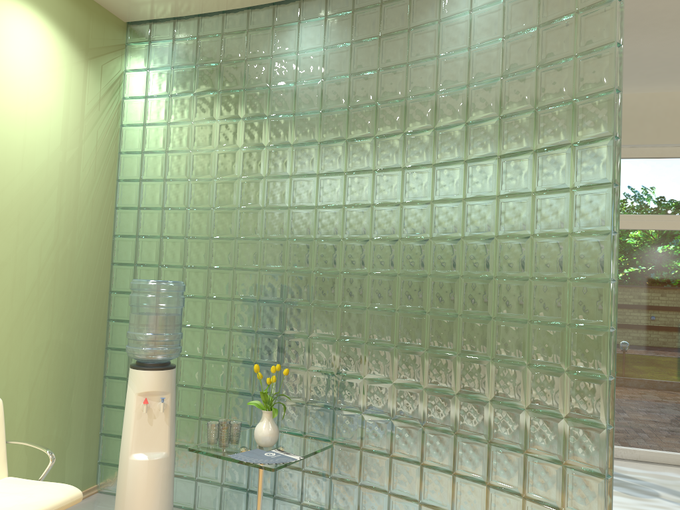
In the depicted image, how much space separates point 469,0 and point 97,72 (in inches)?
98.3

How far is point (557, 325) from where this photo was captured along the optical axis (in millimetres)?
2605

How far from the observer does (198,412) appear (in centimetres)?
389

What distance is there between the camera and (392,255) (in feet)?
10.9

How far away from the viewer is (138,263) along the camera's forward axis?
4.13m

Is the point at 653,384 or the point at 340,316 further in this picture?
the point at 653,384

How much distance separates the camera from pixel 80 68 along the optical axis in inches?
151

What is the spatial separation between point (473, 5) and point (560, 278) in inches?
59.4

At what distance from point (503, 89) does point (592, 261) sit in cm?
98

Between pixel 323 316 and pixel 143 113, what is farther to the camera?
pixel 143 113

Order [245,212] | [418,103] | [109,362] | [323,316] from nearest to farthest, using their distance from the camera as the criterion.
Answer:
[418,103] → [323,316] → [245,212] → [109,362]

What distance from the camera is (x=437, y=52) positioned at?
3.21 m

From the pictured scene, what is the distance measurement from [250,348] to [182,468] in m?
0.96

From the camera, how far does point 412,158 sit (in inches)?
129

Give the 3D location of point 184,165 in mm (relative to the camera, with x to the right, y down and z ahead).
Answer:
(-1070, -616, 4063)

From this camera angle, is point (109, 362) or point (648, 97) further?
point (648, 97)

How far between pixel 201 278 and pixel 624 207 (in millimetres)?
4171

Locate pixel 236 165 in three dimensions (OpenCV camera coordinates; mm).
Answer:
(-690, -593, 3908)

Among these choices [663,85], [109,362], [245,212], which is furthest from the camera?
[663,85]

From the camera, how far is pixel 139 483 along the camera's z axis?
10.4 feet

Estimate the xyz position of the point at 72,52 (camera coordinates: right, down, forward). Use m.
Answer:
(-1.71, -1.29, 3.77)

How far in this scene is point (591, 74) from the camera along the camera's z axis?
2.56 metres

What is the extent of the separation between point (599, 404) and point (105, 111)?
3.55m
